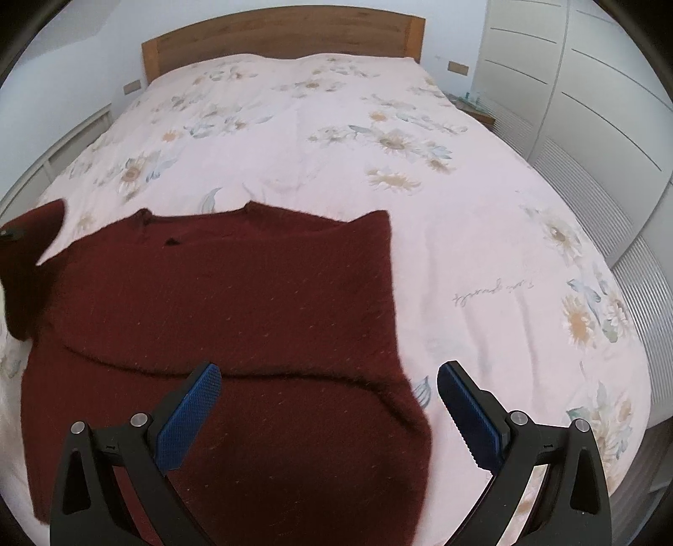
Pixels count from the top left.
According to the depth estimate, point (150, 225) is 29 centimeters from the camera.
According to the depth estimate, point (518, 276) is 28 centimeters from the camera.
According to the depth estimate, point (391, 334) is 21 centimeters from the camera.
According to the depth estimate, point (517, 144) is 111 centimeters from the camera.
